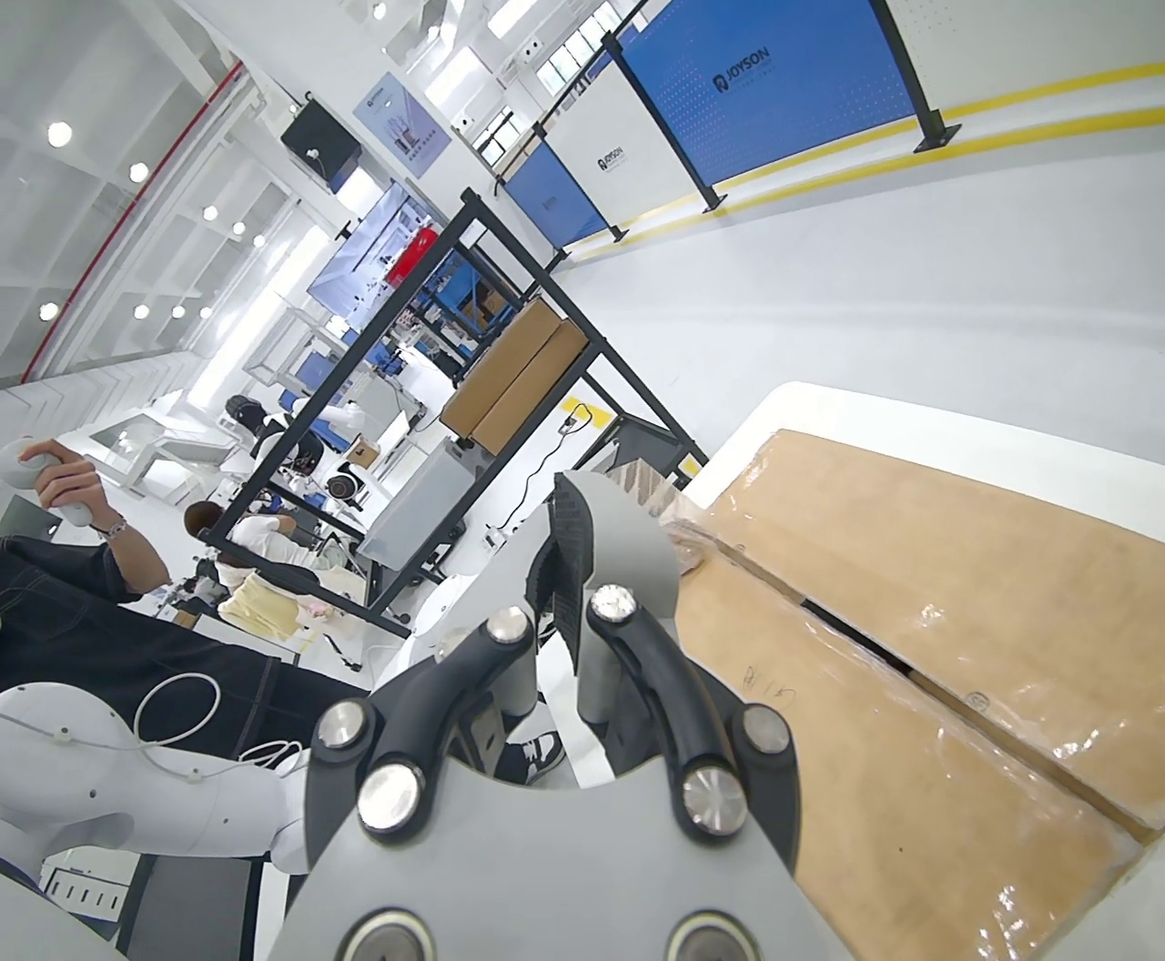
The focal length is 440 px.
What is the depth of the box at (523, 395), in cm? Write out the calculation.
Physical size: about 29.0 cm
Opposite edges: (482, 445), (578, 329)
Apparent size = sqrt((578 - 482)^2 + (445 - 329)^2) = 151 px
Distance = focal length * physical size / apparent size = 440 * 29.0 / 151 = 84.5 cm
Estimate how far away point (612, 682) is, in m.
0.082
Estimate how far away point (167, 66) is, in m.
2.797
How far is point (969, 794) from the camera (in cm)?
18.3
